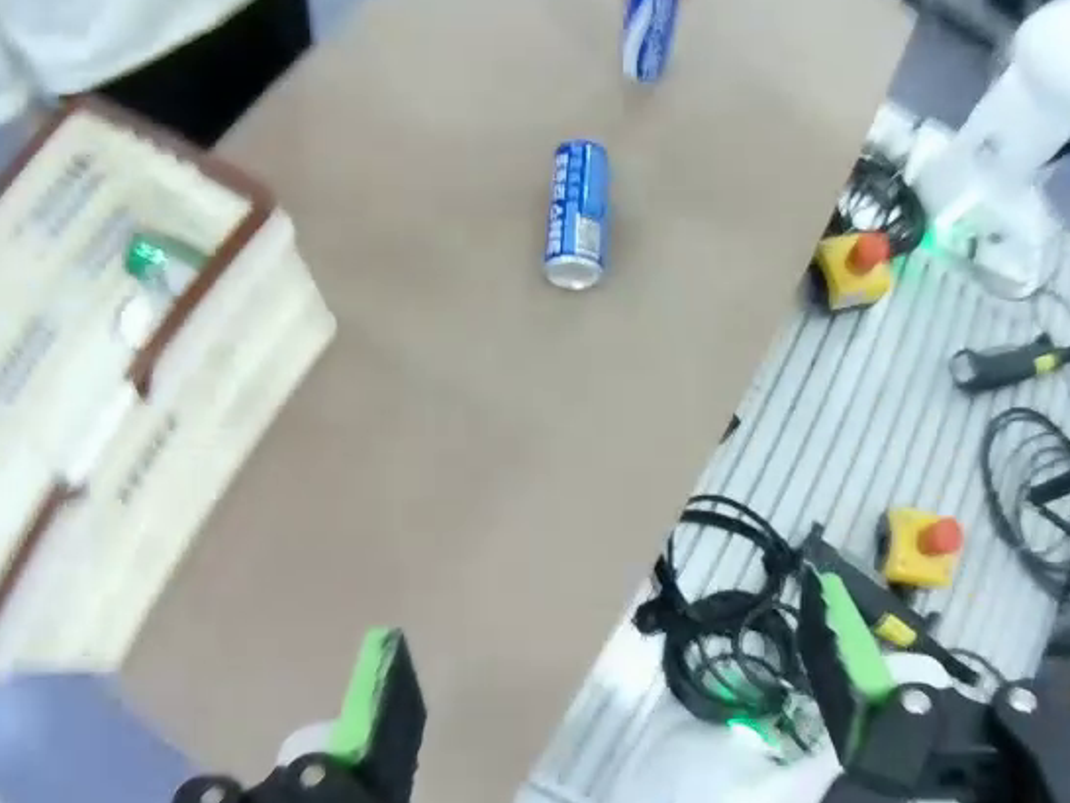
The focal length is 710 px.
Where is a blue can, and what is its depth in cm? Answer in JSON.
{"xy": [575, 257], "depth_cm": 58.7}
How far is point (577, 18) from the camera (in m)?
0.734
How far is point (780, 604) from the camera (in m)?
0.678
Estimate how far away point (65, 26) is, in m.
0.509
